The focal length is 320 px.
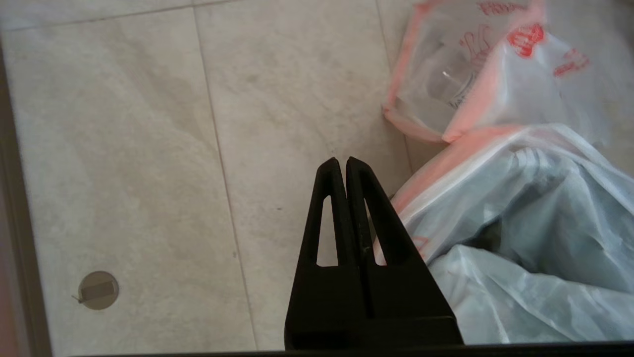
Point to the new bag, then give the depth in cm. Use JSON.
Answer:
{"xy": [519, 223], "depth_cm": 31.1}

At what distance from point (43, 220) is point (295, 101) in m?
0.453

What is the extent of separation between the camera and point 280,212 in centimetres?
53.7

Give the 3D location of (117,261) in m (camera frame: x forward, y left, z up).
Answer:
(0.518, 0.325, -0.126)

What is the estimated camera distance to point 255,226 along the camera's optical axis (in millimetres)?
532

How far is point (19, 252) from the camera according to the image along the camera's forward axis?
0.490 meters

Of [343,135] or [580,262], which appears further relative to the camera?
[343,135]

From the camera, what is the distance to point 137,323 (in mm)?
512

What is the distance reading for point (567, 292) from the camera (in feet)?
0.935

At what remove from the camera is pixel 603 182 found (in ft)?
0.808

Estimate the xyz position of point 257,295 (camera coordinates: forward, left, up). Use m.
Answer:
(0.523, 0.098, -0.182)

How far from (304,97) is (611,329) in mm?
467

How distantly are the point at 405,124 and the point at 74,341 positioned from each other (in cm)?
63.0

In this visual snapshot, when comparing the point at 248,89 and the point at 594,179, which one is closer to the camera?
the point at 594,179

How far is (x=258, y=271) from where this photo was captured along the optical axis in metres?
0.527

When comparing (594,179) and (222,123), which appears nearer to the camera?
(594,179)

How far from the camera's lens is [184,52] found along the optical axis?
54.1cm

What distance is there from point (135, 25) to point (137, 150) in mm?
213
